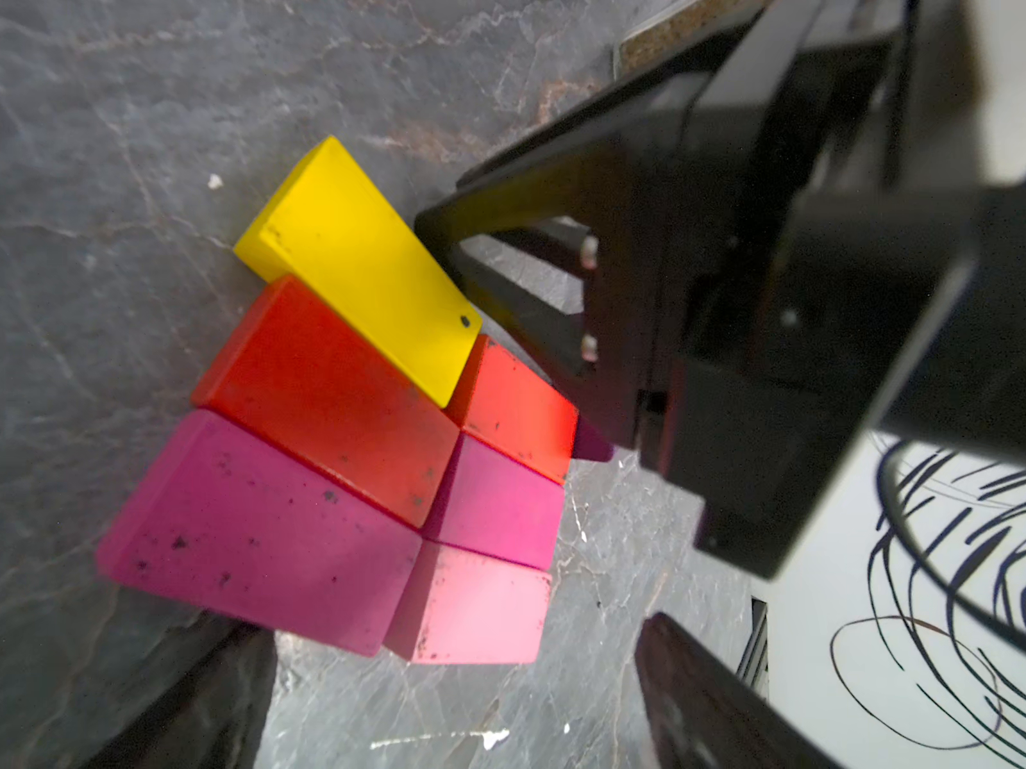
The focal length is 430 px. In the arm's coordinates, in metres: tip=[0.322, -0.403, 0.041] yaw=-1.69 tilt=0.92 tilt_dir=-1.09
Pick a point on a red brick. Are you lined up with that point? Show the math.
Red brick: at (321, 399)
Spot straight below the gripper: (401, 605)
Error right in the image: about -0.021 m
Error up in the image: about 0.049 m
Image right, in the arm's axes = (cos(yaw), sin(yaw)) = (cos(-1.69), sin(-1.69)) = (-0.119, -0.993)
Image up, in the arm's axes = (-sin(yaw), cos(yaw)) = (0.993, -0.119)
Move = error right * image right + error up * image up = -0.021 * (-0.119, -0.993) + 0.049 * (0.993, -0.119) = (0.051, 0.015) m
Target = tip + move = (0.322, -0.403) + (0.051, 0.015) = (0.373, -0.388) m
Distance to move = sqrt(0.051^2 + 0.015^2) = 0.053 m
Lined up (within 0.02 m)? 0.053 >= 0.02, so no
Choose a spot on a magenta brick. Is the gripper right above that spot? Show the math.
Magenta brick: at (254, 532)
Spot straight below the gripper: (401, 605)
Error right in the image: about -0.035 m
Error up in the image: about 0.025 m
Image right, in the arm's axes = (cos(yaw), sin(yaw)) = (cos(-1.69), sin(-1.69)) = (-0.119, -0.993)
Image up, in the arm's axes = (-sin(yaw), cos(yaw)) = (0.993, -0.119)
Move = error right * image right + error up * image up = -0.035 * (-0.119, -0.993) + 0.025 * (0.993, -0.119) = (0.029, 0.032) m
Target = tip + move = (0.322, -0.403) + (0.029, 0.032) = (0.351, -0.371) m
Distance to move = sqrt(0.029^2 + 0.032^2) = 0.043 m
Lined up (within 0.02 m)? 0.043 >= 0.02, so no
